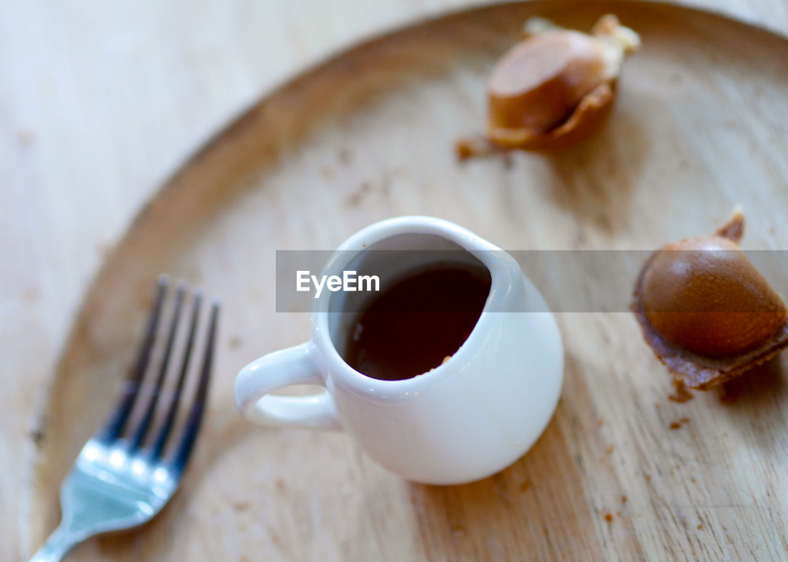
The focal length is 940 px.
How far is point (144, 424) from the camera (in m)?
0.21
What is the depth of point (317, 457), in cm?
19.9
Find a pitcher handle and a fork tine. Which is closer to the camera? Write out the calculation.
Pitcher handle: at (281, 378), depth ~ 17.0 cm
Fork tine: at (160, 373), depth ~ 21.2 cm
Comparison: 17.0 < 21.2
Answer: pitcher handle
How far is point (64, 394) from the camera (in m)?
0.22
